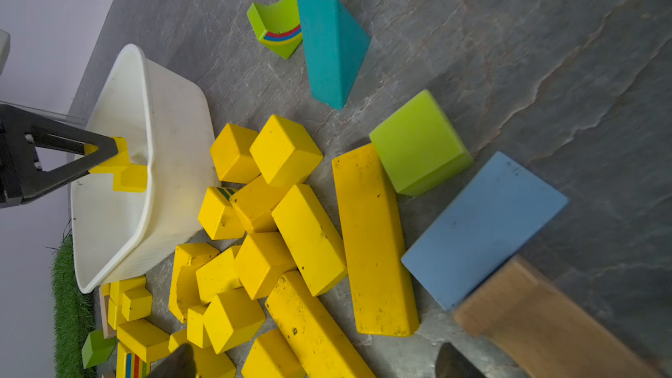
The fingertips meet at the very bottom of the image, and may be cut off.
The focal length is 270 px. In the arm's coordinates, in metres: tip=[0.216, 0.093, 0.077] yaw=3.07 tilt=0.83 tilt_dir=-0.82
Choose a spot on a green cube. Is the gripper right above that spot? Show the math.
Green cube: pixel (422, 151)
Where the gripper would land: (380, 320)
Error right in the image ≈ 0.026 m
Error up in the image ≈ 0.072 m
Image right, in the arm's axes = (cos(yaw), sin(yaw)) = (cos(3.07), sin(3.07)) = (-0.997, 0.072)
Image up, in the arm's axes = (-sin(yaw), cos(yaw)) = (-0.072, -0.997)
Move = error right * image right + error up * image up = 0.026 * (-0.997, 0.072) + 0.072 * (-0.072, -0.997) = (-0.031, -0.070) m
Target = tip + move = (0.216, 0.093) + (-0.031, -0.070) = (0.185, 0.023) m
Distance to move = sqrt((-0.031)^2 + (-0.070)^2) = 0.077 m
Lined up (within 0.02 m)? 0.077 >= 0.02, so no
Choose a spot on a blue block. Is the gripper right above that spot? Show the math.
Blue block: pixel (505, 205)
Where the gripper would land: (380, 320)
Error right in the image ≈ 0.052 m
Error up in the image ≈ 0.052 m
Image right, in the arm's axes = (cos(yaw), sin(yaw)) = (cos(3.07), sin(3.07)) = (-0.997, 0.072)
Image up, in the arm's axes = (-sin(yaw), cos(yaw)) = (-0.072, -0.997)
Move = error right * image right + error up * image up = 0.052 * (-0.997, 0.072) + 0.052 * (-0.072, -0.997) = (-0.056, -0.048) m
Target = tip + move = (0.216, 0.093) + (-0.056, -0.048) = (0.160, 0.045) m
Distance to move = sqrt((-0.056)^2 + (-0.048)^2) = 0.074 m
Lined up (within 0.02 m)? 0.074 >= 0.02, so no
